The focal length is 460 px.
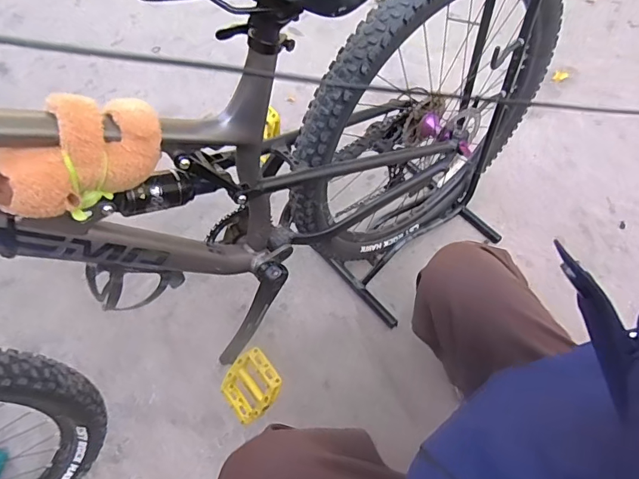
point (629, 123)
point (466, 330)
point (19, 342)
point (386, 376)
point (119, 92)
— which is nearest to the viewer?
point (466, 330)

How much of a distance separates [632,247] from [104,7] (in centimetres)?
201.1

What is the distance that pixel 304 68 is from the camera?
5.090 feet

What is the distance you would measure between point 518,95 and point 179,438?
1055 millimetres

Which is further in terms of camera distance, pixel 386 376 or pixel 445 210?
pixel 445 210

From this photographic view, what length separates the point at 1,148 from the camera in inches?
17.07

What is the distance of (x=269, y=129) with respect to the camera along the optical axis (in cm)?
79.0

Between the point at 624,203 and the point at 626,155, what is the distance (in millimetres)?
183

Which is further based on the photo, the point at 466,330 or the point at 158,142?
the point at 466,330

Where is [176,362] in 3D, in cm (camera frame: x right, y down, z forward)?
(-32.2, 28.2, 107.6)

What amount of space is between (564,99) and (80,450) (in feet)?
4.97

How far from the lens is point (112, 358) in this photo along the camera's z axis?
108.0 centimetres

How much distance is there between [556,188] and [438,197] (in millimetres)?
352

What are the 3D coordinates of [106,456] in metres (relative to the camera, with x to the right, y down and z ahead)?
(-0.431, 0.441, 0.976)

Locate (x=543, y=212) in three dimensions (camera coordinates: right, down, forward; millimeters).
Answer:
(591, -72, 1162)

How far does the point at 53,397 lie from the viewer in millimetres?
684

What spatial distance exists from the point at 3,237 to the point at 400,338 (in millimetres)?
787

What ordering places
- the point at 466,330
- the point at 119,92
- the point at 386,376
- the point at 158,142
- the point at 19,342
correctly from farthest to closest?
the point at 119,92 > the point at 19,342 > the point at 386,376 > the point at 466,330 > the point at 158,142

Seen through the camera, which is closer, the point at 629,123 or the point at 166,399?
the point at 166,399

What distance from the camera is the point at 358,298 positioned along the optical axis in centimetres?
110.0

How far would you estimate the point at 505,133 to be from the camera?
42.40 inches

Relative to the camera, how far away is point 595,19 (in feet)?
4.85

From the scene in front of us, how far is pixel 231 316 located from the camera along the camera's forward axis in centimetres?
112.8
